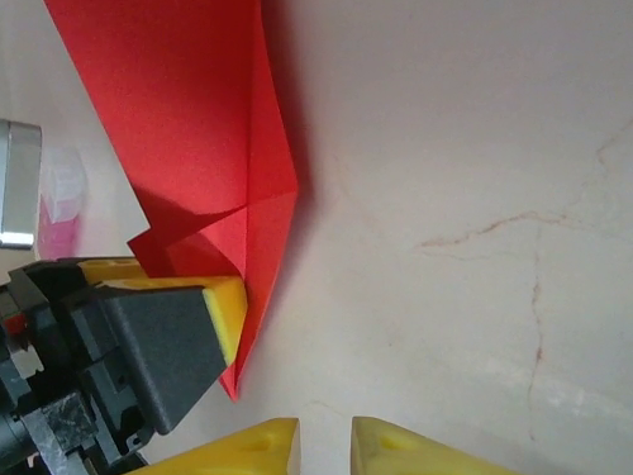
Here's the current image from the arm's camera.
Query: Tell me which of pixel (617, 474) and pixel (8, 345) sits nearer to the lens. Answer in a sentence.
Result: The nearer one is pixel (617, 474).
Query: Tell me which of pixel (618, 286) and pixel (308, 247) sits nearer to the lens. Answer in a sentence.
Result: The nearer one is pixel (618, 286).
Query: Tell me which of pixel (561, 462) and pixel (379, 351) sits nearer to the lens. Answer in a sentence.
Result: The nearer one is pixel (561, 462).
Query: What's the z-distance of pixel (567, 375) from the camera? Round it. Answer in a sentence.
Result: The camera is 12 centimetres from pixel (567, 375).
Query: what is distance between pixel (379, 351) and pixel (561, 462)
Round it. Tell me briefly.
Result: About 6 centimetres, straight-line.
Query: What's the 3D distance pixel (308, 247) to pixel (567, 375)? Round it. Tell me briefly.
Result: Roughly 10 centimetres.
